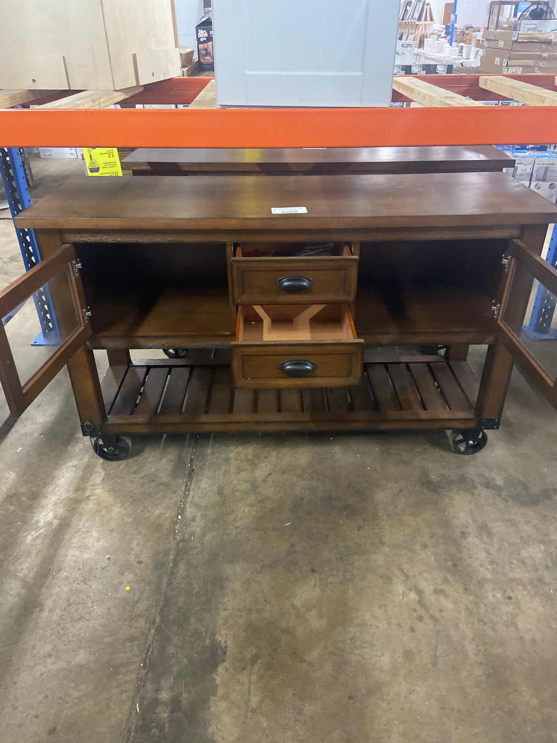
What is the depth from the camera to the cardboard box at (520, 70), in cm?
292.1
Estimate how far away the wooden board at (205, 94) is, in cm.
134.3
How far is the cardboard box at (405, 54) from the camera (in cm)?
507.8
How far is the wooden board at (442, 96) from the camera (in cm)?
137.4
